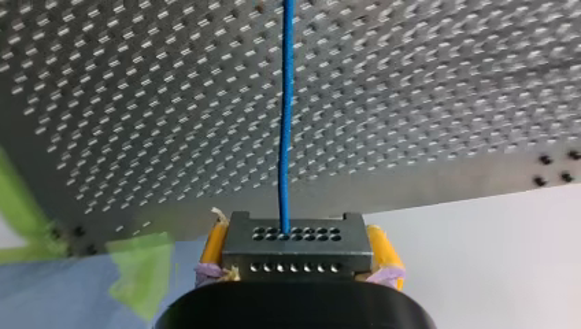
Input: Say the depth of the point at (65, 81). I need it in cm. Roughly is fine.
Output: Estimated at 35 centimeters.
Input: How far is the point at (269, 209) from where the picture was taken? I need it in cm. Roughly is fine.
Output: It's 45 centimeters away.
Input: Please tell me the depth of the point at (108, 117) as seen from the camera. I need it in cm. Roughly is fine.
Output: Maybe 37 centimeters.
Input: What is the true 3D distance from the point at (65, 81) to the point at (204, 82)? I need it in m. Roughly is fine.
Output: The distance is about 0.12 meters.
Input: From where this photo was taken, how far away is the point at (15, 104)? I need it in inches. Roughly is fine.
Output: I'd estimate 14 inches.
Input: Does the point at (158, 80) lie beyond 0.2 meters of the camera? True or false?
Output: True.
